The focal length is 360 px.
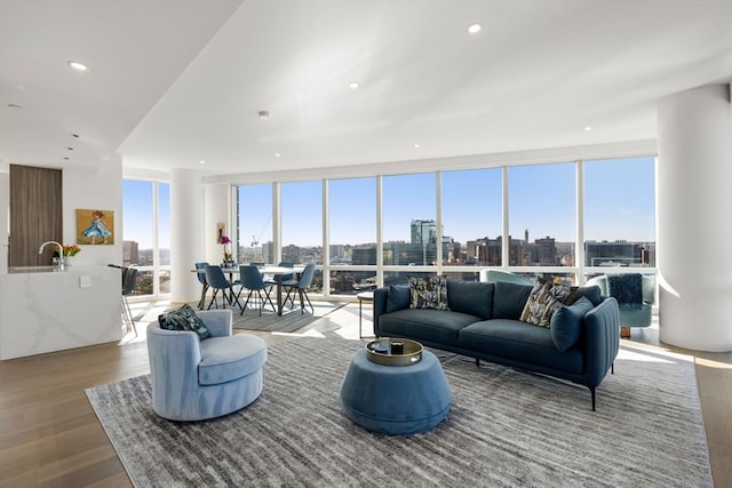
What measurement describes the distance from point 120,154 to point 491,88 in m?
6.02

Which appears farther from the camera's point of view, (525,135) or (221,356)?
(525,135)

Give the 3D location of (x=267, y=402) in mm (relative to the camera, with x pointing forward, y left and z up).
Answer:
(2834, 778, -1251)

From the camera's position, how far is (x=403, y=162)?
7.33 metres

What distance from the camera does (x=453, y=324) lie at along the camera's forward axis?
3.55 metres

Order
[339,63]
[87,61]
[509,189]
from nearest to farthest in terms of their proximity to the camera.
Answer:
1. [87,61]
2. [339,63]
3. [509,189]

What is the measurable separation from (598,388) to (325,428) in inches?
93.1

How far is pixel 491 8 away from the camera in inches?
97.9

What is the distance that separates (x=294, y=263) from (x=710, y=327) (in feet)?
23.2

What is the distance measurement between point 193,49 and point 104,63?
2.24 feet

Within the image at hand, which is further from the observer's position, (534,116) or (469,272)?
(469,272)

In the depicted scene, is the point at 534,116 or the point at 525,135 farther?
the point at 525,135

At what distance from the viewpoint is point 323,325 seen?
18.2 feet

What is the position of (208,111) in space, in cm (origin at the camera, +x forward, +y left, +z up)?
(434, 189, 160)

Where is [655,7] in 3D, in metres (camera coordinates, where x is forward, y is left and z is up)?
(2.53, -2.04, 1.67)

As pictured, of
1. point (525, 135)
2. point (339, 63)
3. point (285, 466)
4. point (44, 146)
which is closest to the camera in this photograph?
point (285, 466)

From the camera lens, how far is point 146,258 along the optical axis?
8008 mm

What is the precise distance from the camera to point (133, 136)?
5.36 m

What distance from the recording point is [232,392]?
262cm

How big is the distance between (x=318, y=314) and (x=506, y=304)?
11.5 ft

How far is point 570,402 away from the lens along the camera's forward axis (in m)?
2.79

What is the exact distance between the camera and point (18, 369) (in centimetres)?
370

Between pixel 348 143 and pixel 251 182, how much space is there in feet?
11.4
